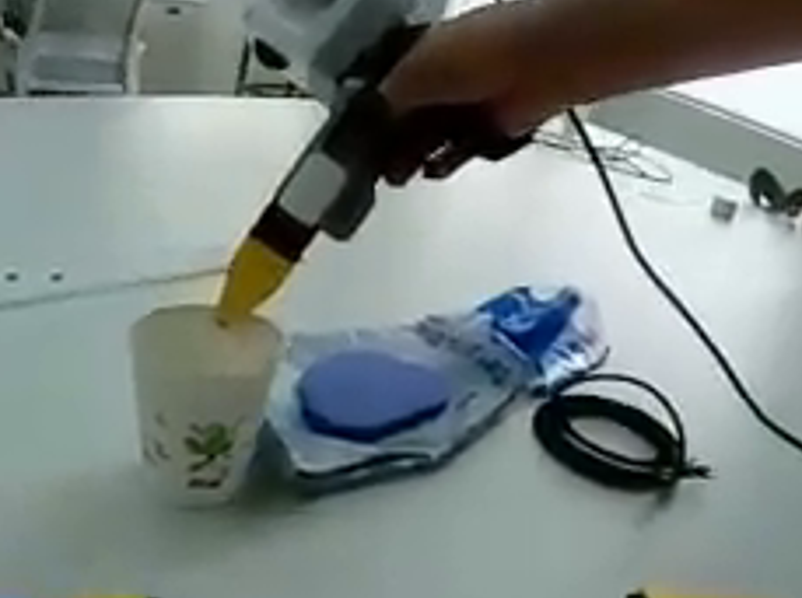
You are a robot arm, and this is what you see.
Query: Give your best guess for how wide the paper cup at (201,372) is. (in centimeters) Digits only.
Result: 5.8
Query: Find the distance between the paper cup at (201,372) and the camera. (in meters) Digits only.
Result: 0.307
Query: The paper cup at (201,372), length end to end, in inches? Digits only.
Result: 3.8
